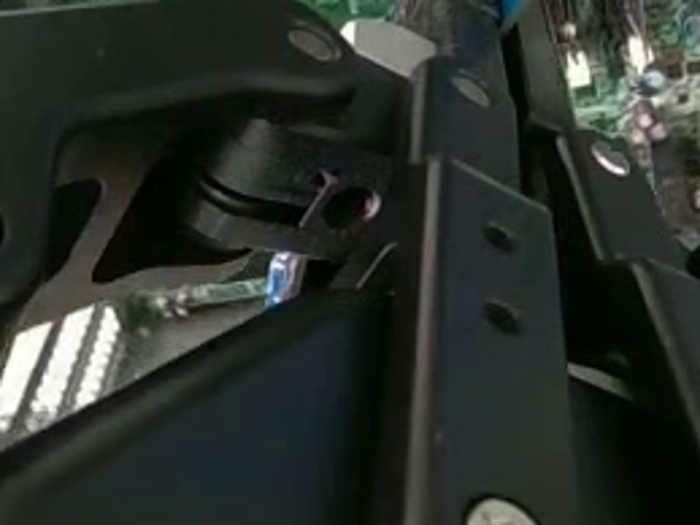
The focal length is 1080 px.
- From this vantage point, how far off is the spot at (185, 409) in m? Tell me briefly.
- The spot at (185, 409) is at a depth of 0.077 m.
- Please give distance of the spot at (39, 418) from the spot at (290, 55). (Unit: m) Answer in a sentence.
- The real-world distance between the spot at (39, 418) and the spot at (290, 55) is approximately 0.266 m.
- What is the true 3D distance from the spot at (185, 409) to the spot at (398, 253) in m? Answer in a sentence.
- The direct distance between the spot at (185, 409) and the spot at (398, 253) works out to 0.029 m.
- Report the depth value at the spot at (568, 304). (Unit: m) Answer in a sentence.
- The range from the camera to the spot at (568, 304) is 0.115 m.
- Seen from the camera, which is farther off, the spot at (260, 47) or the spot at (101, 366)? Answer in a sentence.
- Comparing the spot at (260, 47) with the spot at (101, 366), the object at greater depth is the spot at (101, 366).
